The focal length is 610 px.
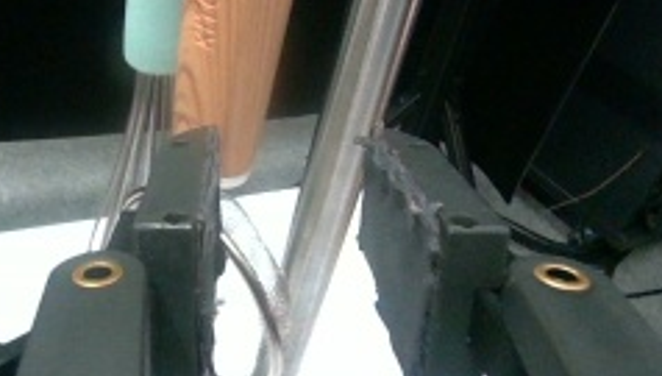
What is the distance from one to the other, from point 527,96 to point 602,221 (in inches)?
15.37

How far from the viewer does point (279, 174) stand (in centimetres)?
147.8

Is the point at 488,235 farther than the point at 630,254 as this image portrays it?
No

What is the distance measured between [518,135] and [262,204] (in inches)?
44.65

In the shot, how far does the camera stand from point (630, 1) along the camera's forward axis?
1465 millimetres

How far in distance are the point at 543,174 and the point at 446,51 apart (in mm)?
483

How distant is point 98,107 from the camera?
53.30 inches

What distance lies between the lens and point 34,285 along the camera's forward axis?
426 millimetres

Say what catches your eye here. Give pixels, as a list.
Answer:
- pole (354, 140)

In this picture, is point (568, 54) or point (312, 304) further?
point (568, 54)

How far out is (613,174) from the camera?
62.17 inches

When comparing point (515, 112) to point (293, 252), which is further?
point (515, 112)

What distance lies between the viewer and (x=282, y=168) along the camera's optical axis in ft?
4.924

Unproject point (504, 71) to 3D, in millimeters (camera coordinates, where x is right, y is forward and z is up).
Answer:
(414, 1542, 287)

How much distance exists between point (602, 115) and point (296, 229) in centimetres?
153.7

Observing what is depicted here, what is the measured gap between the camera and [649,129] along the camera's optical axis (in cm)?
148.5

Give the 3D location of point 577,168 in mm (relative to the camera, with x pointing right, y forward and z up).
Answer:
(614, 1654, 53)

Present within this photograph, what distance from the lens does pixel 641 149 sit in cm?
150.9
